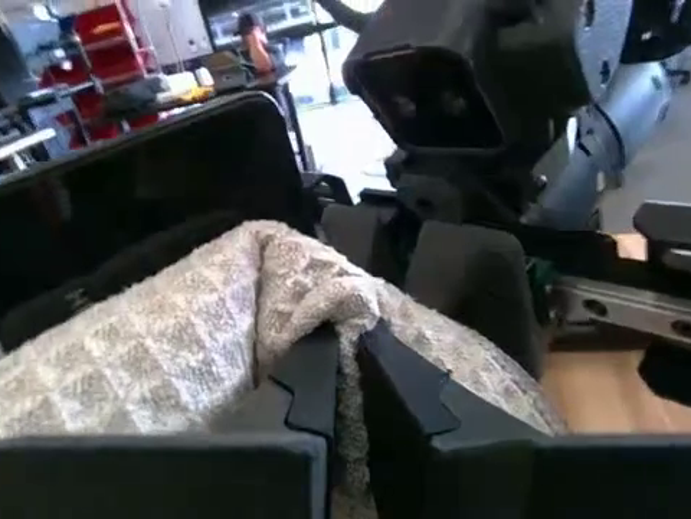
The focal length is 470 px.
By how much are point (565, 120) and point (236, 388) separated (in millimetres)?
121

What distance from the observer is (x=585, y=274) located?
140 mm

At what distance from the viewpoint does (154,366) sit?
9.2 centimetres

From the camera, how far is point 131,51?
3.405m

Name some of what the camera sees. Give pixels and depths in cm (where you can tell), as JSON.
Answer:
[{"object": "microfiber cloth", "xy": [186, 332], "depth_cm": 9.6}, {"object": "black phone", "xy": [114, 202]}]

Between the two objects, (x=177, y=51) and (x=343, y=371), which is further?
(x=177, y=51)

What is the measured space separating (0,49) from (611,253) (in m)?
4.681

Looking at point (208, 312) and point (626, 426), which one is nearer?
point (208, 312)

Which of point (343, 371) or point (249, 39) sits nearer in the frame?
point (343, 371)

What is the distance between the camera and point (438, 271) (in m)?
0.142

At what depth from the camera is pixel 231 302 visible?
102 millimetres

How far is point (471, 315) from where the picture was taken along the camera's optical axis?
0.454ft

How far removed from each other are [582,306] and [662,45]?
0.384ft

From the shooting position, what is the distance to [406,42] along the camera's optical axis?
13.5 centimetres

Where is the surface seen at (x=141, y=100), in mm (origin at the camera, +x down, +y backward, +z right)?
(-1119, -3162, -1433)

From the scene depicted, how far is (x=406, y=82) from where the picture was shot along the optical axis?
14.4cm

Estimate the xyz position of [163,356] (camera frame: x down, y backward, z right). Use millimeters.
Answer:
(20, -93, -38)

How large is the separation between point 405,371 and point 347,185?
5.18 inches
